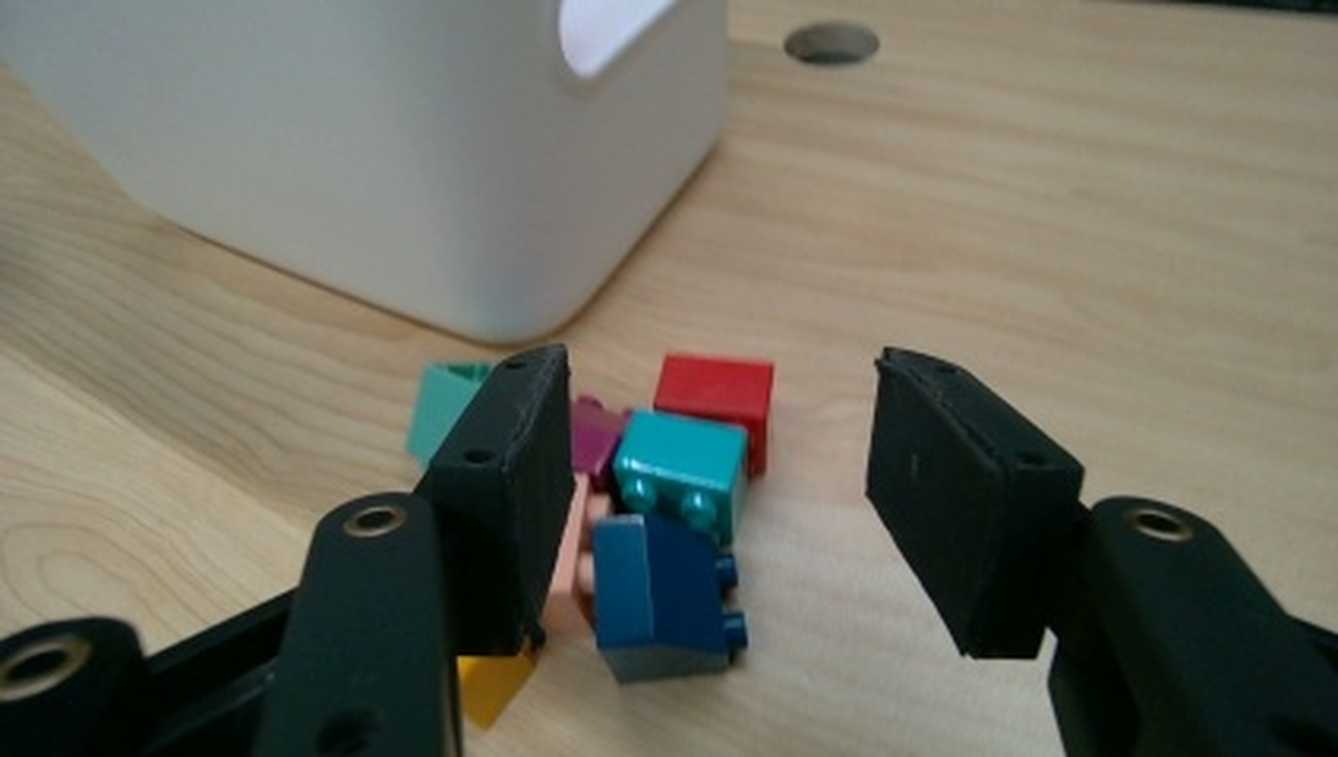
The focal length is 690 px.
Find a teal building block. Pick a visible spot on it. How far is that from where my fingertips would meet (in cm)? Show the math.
Where the fingertips would meet: pixel (721, 431), depth ≈ 11.2 cm
Teal building block: pixel (680, 458), depth ≈ 17.6 cm
Ahead = object depth − fingertip depth = 17.6 − 11.2 = 6.4 cm
Right of the fingertips ≈ -0.5 cm
Down from the fingertips ≈ 1.2 cm
Total distance = √(ahead² + right² + down²) = √(6.4² + (-0.5)² + 1.2²) = 6.5 cm
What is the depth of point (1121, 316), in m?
0.231
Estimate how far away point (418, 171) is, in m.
0.178
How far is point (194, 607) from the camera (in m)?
0.199
